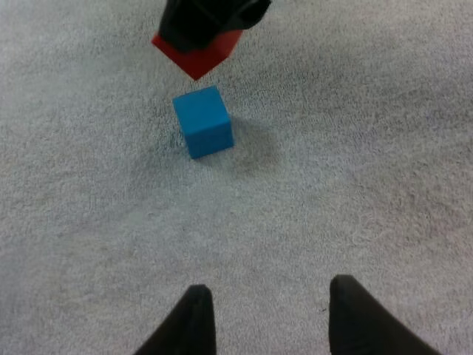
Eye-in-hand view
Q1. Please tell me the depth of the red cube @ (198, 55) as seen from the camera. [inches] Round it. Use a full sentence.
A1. In this image, the depth of the red cube @ (198, 55) is roughly 11 in.

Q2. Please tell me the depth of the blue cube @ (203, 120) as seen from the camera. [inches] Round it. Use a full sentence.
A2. In this image, the depth of the blue cube @ (203, 120) is roughly 14 in.

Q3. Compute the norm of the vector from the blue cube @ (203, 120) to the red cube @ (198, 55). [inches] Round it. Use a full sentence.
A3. The blue cube @ (203, 120) and the red cube @ (198, 55) are 3 in apart.

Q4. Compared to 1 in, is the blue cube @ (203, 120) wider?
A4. Yes.

